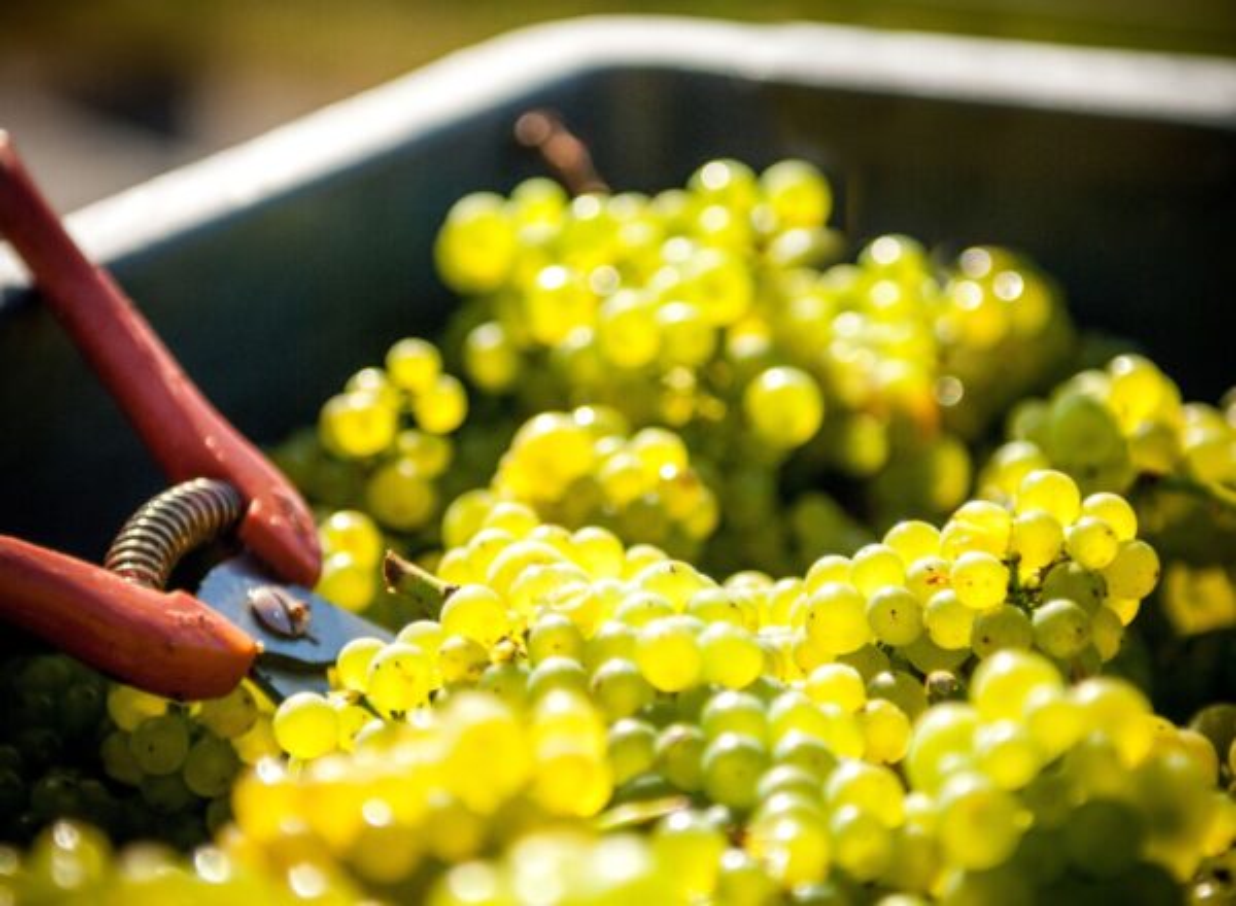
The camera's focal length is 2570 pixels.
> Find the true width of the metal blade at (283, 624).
Approximately 0.020 meters
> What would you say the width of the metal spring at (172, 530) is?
Approximately 0.012 meters
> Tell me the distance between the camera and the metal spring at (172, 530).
Approximately 0.502 meters
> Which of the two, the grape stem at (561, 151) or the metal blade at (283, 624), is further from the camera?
The grape stem
